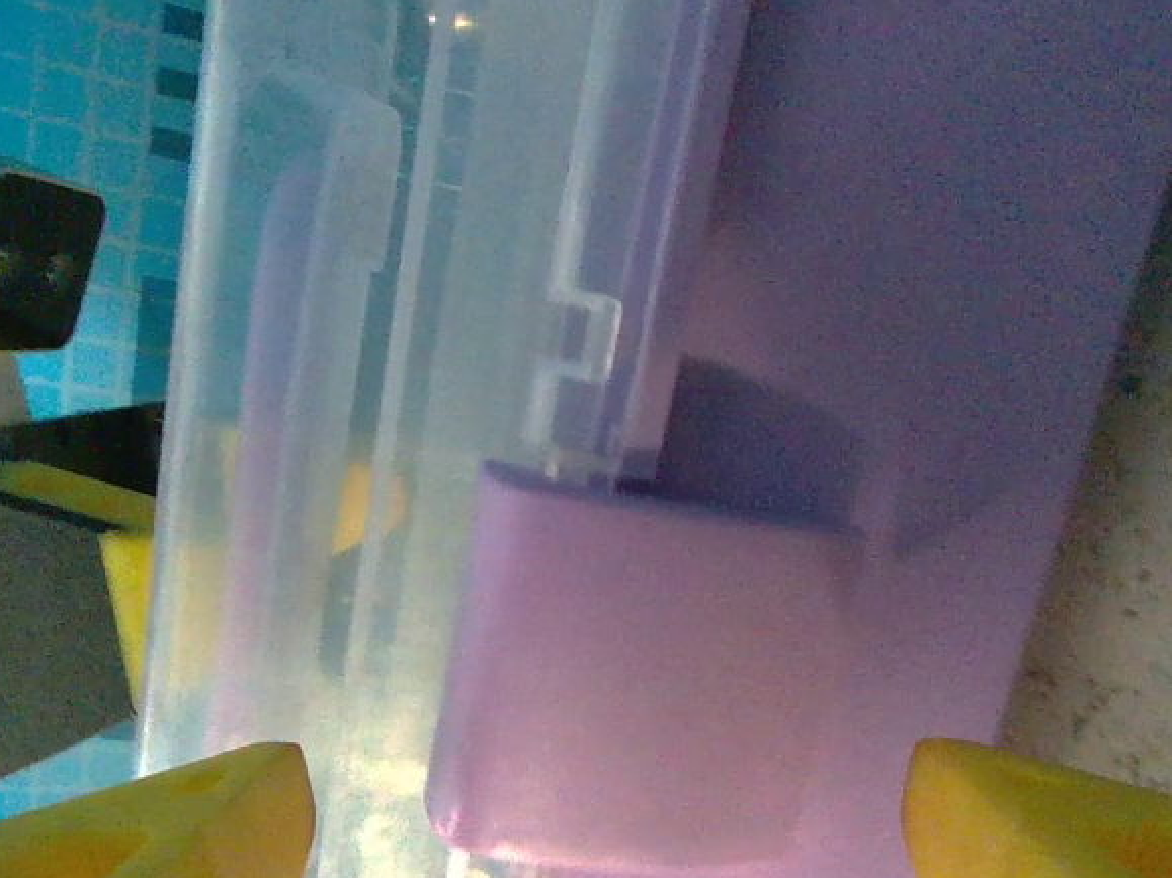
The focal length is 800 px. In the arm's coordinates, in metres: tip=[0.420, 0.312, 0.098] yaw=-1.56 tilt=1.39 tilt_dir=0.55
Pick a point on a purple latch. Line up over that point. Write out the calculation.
Purple latch: pixel (640, 674)
Spot straight below the gripper: (605, 781)
Gap right in the image ≈ 0.008 m
Gap up in the image ≈ 0.011 m
Image right, in the arm's axes = (cos(yaw), sin(yaw)) = (cos(-1.56), sin(-1.56)) = (0.011, -1.000)
Image up, in the arm's axes = (-sin(yaw), cos(yaw)) = (1.000, 0.011)
Move = gap right · image right + gap up · image up = 0.008 · (0.011, -1.000) + 0.011 · (1.000, 0.011) = (0.011, -0.008) m
Goal = tip + move = (0.420, 0.312) + (0.011, -0.008) = (0.431, 0.304) m
Distance to move = √(0.011² + (-0.008)²) = 0.014 m
Lined up before moving (within 0.02 m)? 0.014 < 0.02, so yes
